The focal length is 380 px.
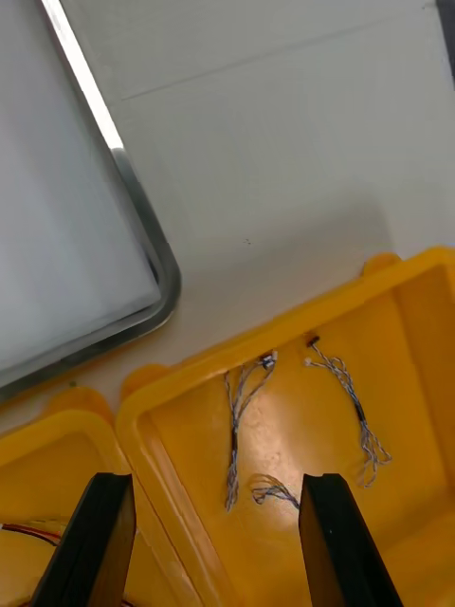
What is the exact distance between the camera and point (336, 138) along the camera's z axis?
341 millimetres

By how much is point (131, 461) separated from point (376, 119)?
14.30 inches

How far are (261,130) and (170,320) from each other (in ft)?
0.593

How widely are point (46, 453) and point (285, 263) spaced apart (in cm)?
25.9

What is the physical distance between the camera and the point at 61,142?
0.276 m

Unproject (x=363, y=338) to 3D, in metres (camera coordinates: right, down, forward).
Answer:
(0.142, 0.035, 0.368)

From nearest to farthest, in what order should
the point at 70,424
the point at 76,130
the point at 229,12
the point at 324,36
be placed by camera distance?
the point at 70,424
the point at 76,130
the point at 229,12
the point at 324,36

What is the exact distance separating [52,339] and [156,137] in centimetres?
18.0

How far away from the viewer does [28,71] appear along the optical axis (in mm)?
264

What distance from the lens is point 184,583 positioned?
278 millimetres

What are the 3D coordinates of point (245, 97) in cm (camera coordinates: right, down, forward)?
(2.2, -17.4, 31.4)

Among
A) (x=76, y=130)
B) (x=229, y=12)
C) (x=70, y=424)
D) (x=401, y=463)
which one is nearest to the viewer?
(x=70, y=424)

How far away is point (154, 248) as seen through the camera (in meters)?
0.279

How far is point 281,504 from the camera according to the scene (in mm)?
366

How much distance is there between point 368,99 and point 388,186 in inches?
3.24

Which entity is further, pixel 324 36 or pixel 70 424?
pixel 324 36

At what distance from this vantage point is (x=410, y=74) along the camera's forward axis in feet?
1.160

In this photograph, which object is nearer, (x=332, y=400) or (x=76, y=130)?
(x=76, y=130)

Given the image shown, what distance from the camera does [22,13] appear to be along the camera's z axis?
25.8 centimetres

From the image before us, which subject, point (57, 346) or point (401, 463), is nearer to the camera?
point (57, 346)

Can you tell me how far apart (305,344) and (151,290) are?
15.2 cm

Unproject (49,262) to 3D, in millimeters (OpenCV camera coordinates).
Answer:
(-129, -31, 284)

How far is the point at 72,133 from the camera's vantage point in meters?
0.278
